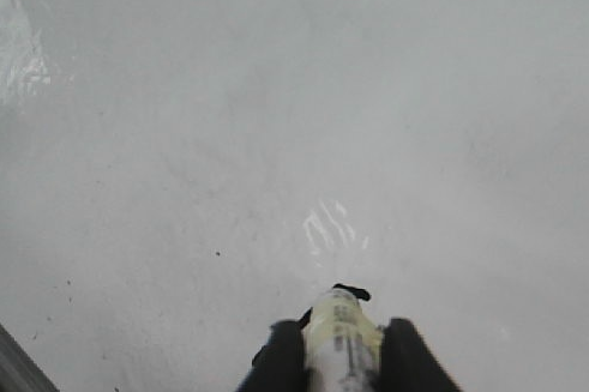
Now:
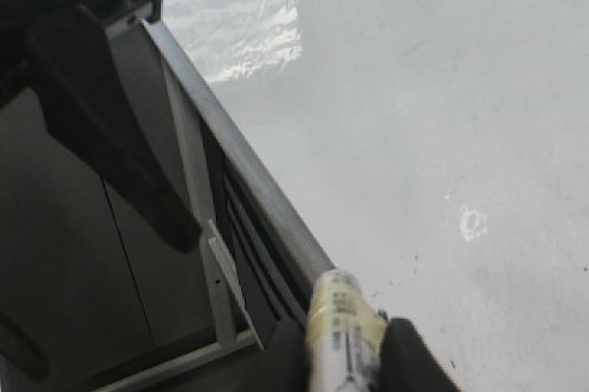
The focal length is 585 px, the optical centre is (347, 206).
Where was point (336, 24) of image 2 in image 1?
out of view
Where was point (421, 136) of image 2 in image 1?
[55, 144]
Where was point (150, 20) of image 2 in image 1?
out of view
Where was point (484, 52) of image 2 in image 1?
[100, 40]
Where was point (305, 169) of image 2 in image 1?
out of view
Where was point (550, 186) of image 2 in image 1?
[177, 173]
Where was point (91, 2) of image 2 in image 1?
out of view
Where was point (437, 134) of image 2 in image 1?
[69, 140]
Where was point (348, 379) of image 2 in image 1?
moved
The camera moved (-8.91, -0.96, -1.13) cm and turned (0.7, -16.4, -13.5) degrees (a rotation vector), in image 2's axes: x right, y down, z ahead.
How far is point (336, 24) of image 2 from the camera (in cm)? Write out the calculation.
Same point in image 1: out of view, so can't triangulate
Depth by eye ≈ 42.2 cm
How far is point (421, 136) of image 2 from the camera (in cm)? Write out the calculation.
Same point in image 1: (55, 144)
Lens distortion: small
Corrected for the turn = (55, 144) rotated by (-0.7, 16.4, 13.5) degrees = (260, 114)
Disparity in x = 260 − 421 = -161 px
Pixels from centre = 260 − 347 = -87 px
Depth = (focal length × move right − pixels from centre × move ahead) / disparity = (585 × (-8.91) − (-87) × (-1.13)) / (-161) = (-5212.35 − 98.31) / (-161) = -5310.66 / (-161) = 33.0 cm
